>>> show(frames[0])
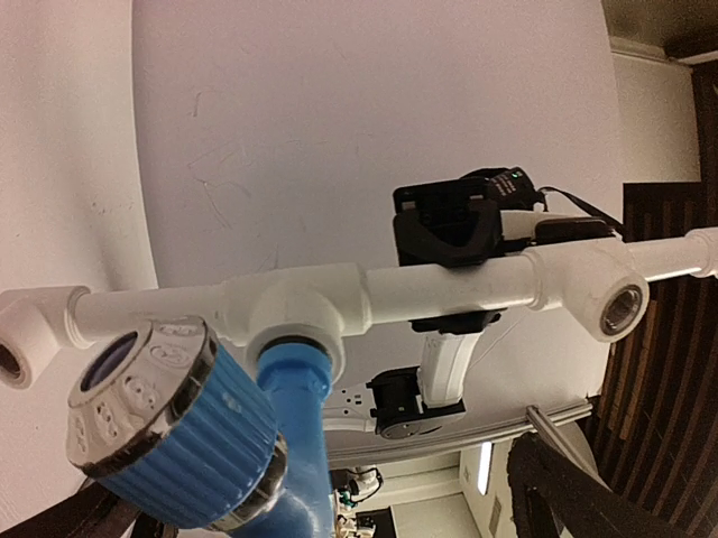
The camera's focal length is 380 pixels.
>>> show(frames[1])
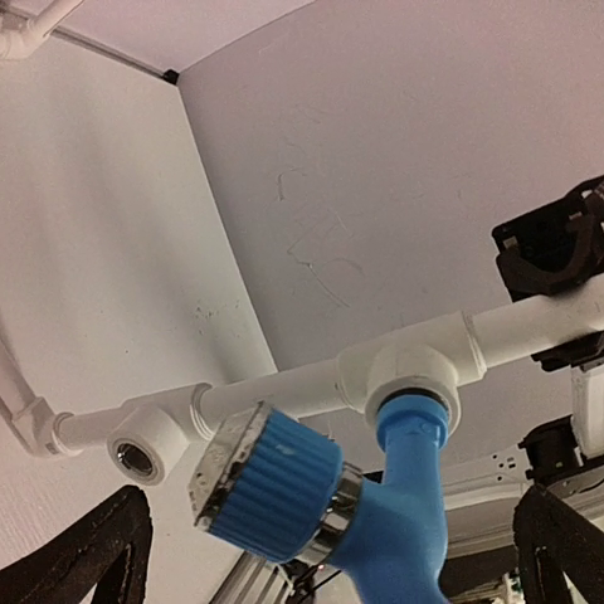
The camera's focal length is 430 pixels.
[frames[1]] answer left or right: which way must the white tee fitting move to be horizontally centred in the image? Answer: left
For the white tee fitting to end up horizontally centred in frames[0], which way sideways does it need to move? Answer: right
